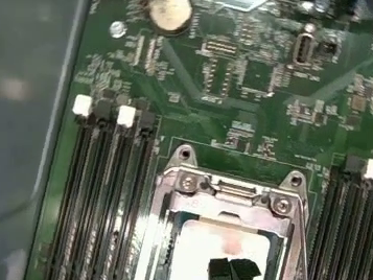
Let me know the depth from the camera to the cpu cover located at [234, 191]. 198 millimetres.
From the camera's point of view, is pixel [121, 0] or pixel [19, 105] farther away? Pixel [121, 0].
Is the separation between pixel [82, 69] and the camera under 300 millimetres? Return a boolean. True
